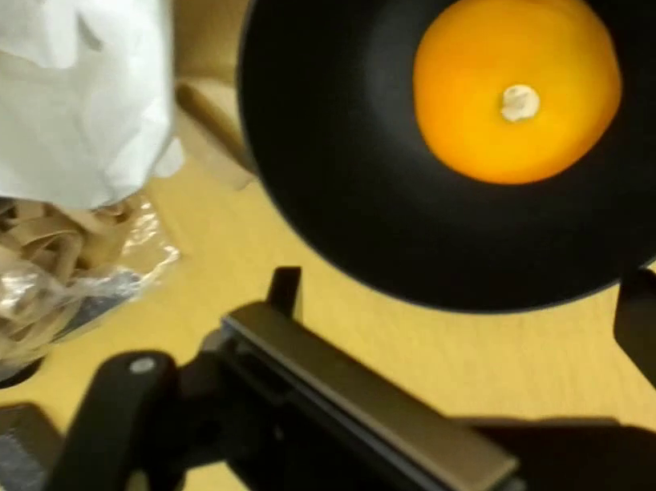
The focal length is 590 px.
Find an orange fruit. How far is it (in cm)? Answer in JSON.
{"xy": [517, 81], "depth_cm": 20.1}
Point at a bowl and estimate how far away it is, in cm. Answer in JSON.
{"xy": [460, 243], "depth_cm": 27.1}
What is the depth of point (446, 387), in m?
0.36
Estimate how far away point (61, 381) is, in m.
0.42
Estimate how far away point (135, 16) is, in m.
0.18
